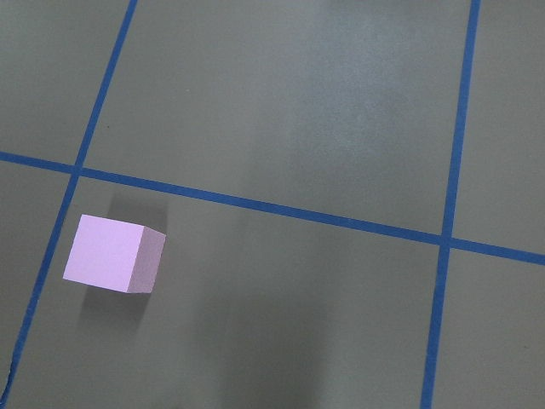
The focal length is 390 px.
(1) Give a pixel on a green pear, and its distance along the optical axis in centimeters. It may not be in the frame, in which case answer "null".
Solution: null
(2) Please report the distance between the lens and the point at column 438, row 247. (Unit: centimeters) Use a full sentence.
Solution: The camera sees the point at column 438, row 247 at a depth of 38.8 centimeters.
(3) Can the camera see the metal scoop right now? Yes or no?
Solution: No
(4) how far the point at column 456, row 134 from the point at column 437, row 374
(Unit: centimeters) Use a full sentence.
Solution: The straight-line distance between the point at column 456, row 134 and the point at column 437, row 374 is 24.0 centimeters.
